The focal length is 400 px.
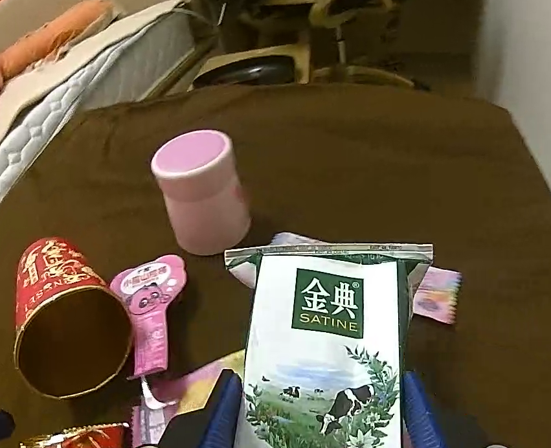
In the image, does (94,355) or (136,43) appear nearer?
(94,355)

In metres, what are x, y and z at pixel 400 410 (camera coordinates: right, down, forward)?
(0.035, 0.052, 0.100)

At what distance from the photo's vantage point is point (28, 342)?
17.7 cm

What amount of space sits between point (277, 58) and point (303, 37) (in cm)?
56.5

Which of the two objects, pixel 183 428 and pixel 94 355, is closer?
pixel 183 428

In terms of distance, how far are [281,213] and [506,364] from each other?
17.4 centimetres

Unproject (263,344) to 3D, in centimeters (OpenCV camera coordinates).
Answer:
(-0.4, 3.7, 12.1)

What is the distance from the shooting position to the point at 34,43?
1067 millimetres

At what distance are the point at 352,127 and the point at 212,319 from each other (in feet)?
0.681

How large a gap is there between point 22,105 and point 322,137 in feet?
2.064

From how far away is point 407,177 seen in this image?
28.8 centimetres

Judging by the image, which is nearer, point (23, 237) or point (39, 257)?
point (39, 257)

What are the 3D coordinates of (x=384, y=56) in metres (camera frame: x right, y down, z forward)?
(0.419, -0.697, 1.491)

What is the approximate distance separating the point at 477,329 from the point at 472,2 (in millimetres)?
1501

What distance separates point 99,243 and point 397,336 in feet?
0.796

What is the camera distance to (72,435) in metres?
0.163

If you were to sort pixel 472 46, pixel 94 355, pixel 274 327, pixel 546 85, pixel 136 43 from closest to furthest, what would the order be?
1. pixel 274 327
2. pixel 94 355
3. pixel 546 85
4. pixel 136 43
5. pixel 472 46

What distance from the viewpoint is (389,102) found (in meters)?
0.357

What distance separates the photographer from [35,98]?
66.0 centimetres

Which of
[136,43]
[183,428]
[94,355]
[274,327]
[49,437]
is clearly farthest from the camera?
[136,43]

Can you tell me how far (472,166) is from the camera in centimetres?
28.9

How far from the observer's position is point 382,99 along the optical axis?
0.360m

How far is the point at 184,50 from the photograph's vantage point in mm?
1162
